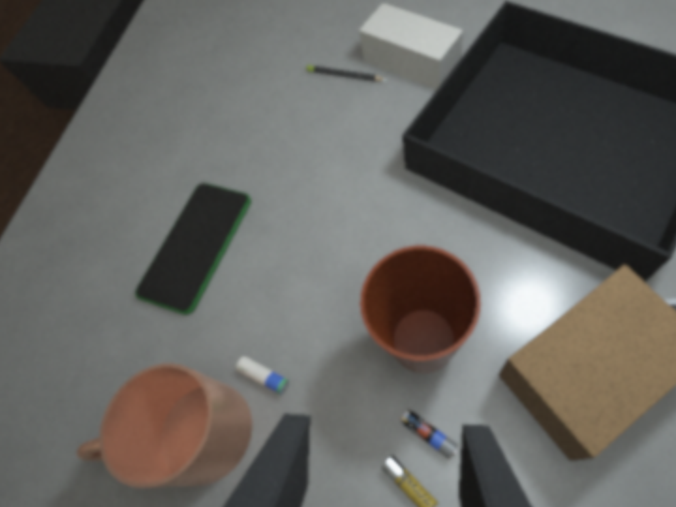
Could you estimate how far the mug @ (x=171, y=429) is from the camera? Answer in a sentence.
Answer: The camera is separated from the mug @ (x=171, y=429) by 42.5 centimeters.
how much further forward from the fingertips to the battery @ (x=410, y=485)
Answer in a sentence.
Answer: Only counting the approach direction, the battery @ (x=410, y=485) is forward of the fingertip plane by 26.0 centimeters.
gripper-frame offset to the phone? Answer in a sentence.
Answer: Seen from the gripper's frame, the fingertips reach the phone by moving 21.2 centimeters to the left, 0.4 centimeters up and 39.4 centimeters forward.
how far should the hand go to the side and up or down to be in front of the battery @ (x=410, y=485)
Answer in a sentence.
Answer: The planar move that aligns the end effector with the battery @ (x=410, y=485) is 1.4 centimeters to the right and 17.0 centimeters down.
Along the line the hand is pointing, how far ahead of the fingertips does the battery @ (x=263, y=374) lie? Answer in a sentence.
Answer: The fingertips would draw level with the battery @ (x=263, y=374) after a forward move of 31.3 centimeters.
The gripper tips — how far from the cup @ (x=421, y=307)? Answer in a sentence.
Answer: The distance from the fingertips to the cup @ (x=421, y=307) is 34.2 centimeters.
